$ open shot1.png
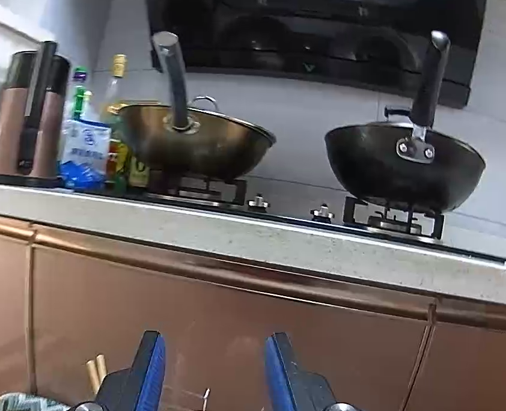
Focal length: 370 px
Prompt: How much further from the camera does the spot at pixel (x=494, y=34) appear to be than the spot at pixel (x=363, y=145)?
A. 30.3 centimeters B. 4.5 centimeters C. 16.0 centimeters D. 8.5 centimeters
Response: A. 30.3 centimeters

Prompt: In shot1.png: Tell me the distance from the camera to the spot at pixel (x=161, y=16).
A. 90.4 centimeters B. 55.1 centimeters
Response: A. 90.4 centimeters

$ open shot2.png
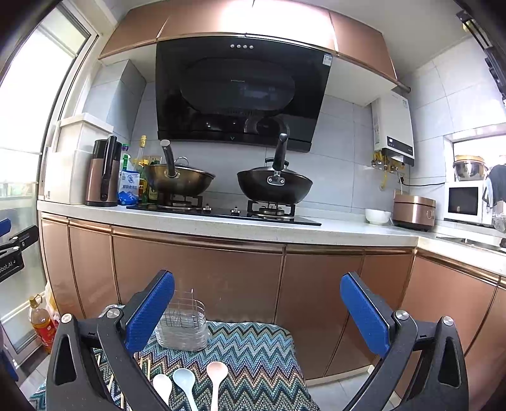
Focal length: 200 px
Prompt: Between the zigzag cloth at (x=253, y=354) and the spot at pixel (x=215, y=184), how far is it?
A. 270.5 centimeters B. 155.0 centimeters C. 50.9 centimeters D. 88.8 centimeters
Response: D. 88.8 centimeters

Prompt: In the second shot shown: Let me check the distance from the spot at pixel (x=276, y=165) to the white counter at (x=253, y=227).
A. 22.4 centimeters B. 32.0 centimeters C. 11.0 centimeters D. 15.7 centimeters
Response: A. 22.4 centimeters

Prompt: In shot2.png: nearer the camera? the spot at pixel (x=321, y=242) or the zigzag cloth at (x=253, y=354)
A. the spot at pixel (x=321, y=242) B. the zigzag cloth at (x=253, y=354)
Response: B. the zigzag cloth at (x=253, y=354)

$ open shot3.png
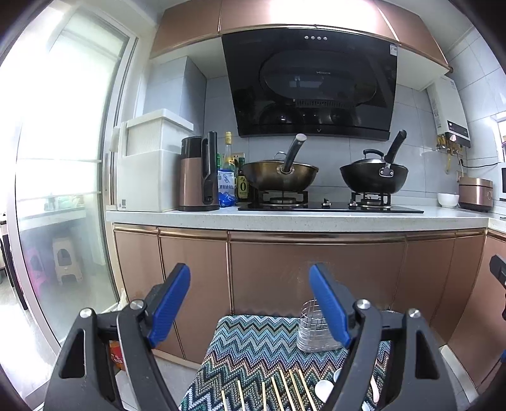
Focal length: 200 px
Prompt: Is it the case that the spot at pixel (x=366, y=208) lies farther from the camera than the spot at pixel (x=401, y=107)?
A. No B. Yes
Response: A. No

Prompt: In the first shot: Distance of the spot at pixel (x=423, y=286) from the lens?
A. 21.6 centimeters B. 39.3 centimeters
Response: B. 39.3 centimeters

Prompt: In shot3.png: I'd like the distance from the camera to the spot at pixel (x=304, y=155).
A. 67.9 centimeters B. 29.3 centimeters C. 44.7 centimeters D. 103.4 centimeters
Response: D. 103.4 centimeters

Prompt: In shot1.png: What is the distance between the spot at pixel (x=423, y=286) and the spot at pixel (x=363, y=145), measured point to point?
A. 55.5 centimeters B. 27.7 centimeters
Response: B. 27.7 centimeters

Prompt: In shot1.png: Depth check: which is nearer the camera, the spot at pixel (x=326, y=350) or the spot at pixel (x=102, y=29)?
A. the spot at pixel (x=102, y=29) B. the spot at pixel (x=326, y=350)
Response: B. the spot at pixel (x=326, y=350)

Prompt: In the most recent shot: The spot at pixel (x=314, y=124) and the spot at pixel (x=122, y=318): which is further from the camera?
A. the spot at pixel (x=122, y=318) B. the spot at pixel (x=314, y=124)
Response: B. the spot at pixel (x=314, y=124)

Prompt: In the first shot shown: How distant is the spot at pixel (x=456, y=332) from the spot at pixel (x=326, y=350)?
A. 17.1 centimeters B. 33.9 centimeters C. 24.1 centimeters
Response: A. 17.1 centimeters

